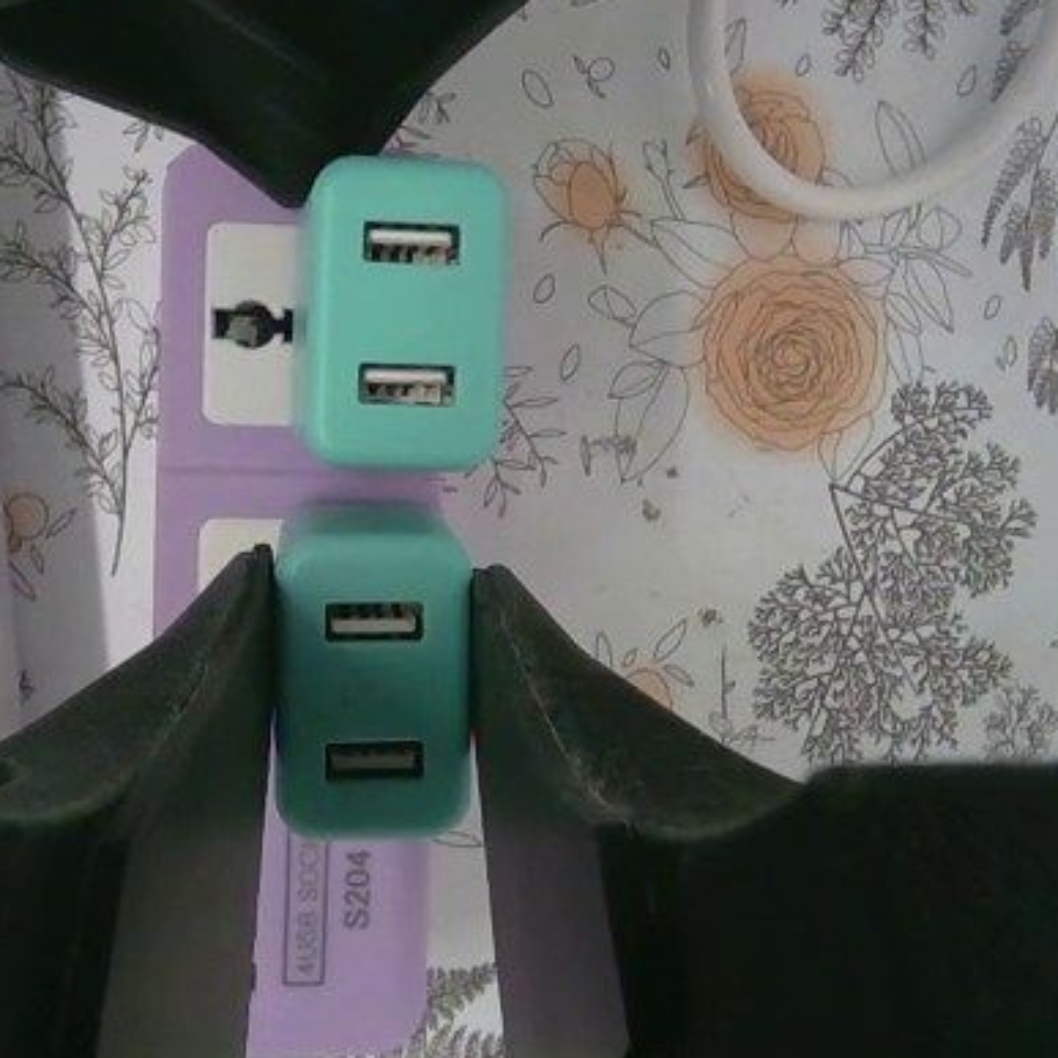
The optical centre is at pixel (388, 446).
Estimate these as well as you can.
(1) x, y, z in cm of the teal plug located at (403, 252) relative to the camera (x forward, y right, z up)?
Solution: 13.6, 0.2, 2.5
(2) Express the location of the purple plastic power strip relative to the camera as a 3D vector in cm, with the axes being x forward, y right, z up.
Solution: 18.6, -0.8, -8.0
